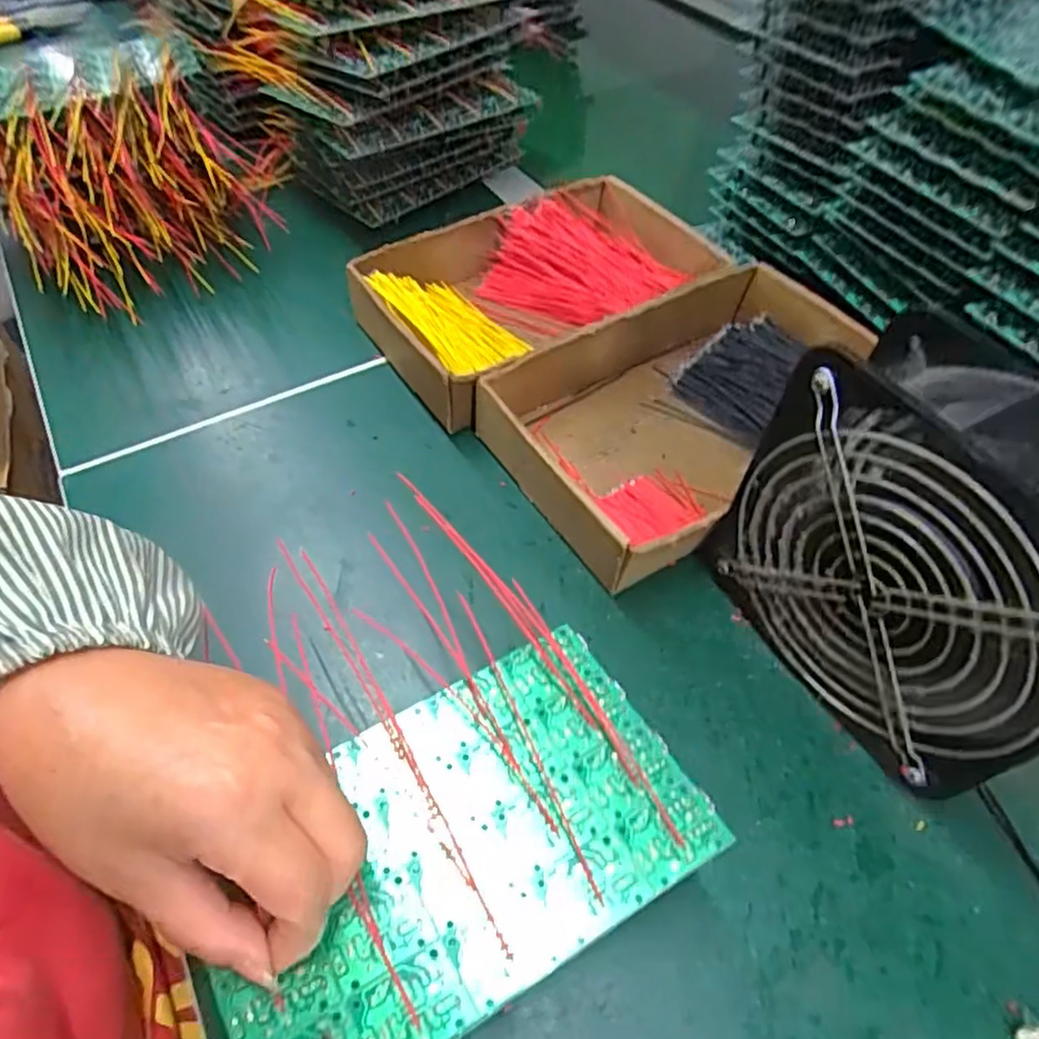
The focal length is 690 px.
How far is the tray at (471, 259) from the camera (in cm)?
48.6
